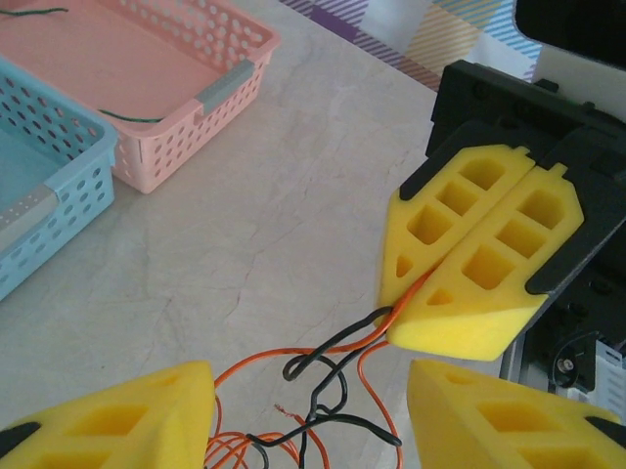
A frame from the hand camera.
Prompt: I need the approach-axis distance from the fingertips to the blue basket located at [57, 158].
Response: 0.256 m

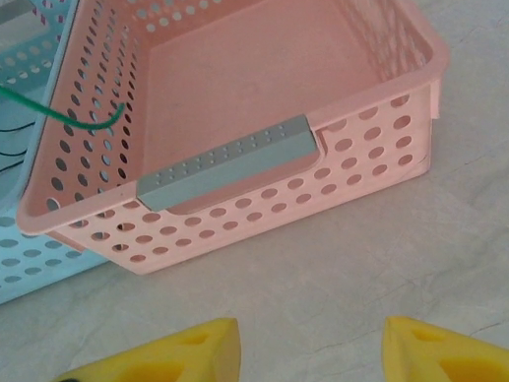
Prompt: I need the approach-axis distance from the fingertips to the blue basket located at [29, 263].
Response: 0.119 m

